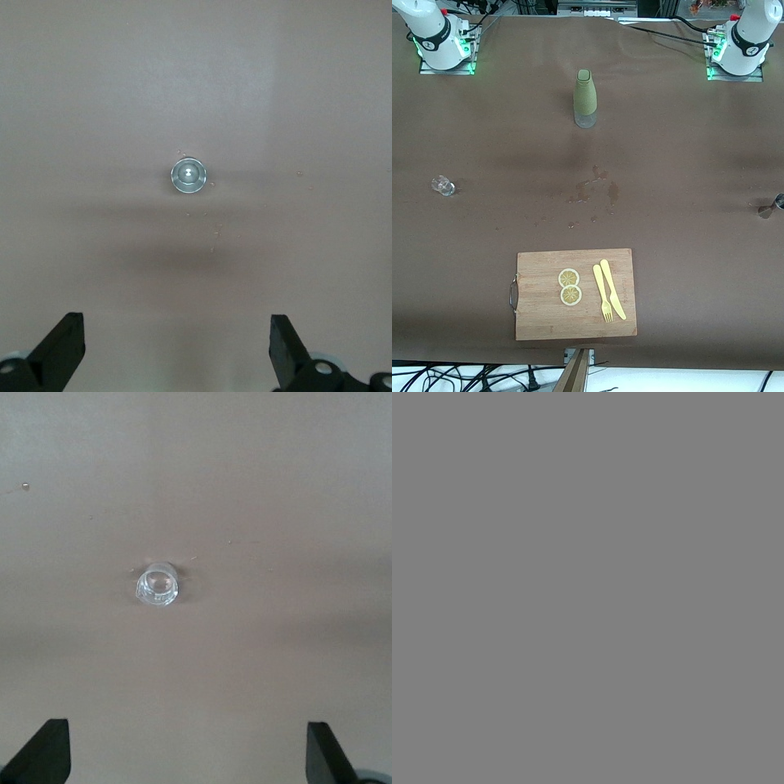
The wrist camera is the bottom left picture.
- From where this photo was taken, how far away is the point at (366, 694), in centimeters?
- About 58.4 centimeters
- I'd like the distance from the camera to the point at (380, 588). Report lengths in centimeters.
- About 54.0 centimeters
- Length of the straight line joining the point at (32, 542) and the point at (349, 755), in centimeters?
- About 56.0 centimeters
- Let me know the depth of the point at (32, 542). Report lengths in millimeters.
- About 550 millimeters
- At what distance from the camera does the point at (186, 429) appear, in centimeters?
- About 49.9 centimeters
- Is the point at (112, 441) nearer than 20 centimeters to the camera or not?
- No
